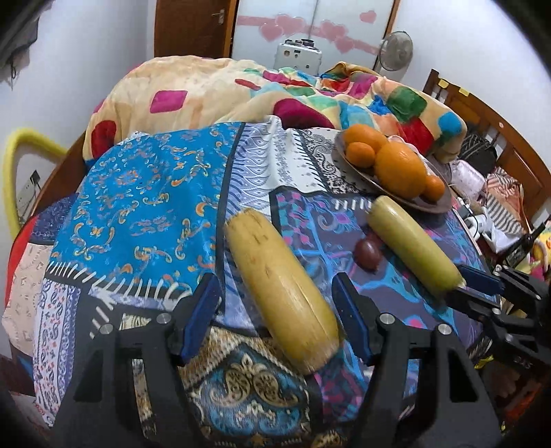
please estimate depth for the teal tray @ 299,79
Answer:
I'd need a view that shows the teal tray, and this one doesn't.
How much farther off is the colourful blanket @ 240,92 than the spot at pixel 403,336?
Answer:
0.398 m
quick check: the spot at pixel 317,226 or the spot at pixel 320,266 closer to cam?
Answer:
the spot at pixel 320,266
